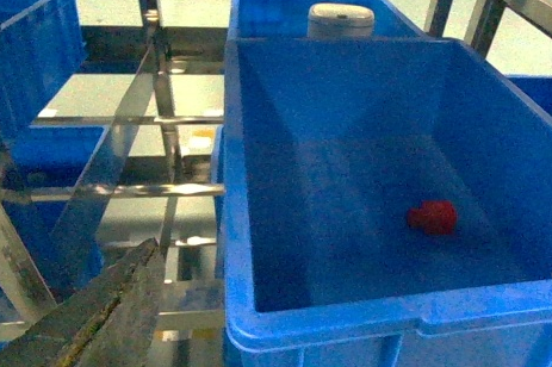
the red block at (432, 217) measured length ... 6 centimetres.
the red block at (432, 217) / the deep blue bin at (335, 324) distance ... 34 centimetres.
object width the red block at (432, 217) ... 4 centimetres.
measured depth of the red block at (432, 217) ... 59 centimetres.
range to the deep blue bin at (335, 324) ... 28 centimetres.
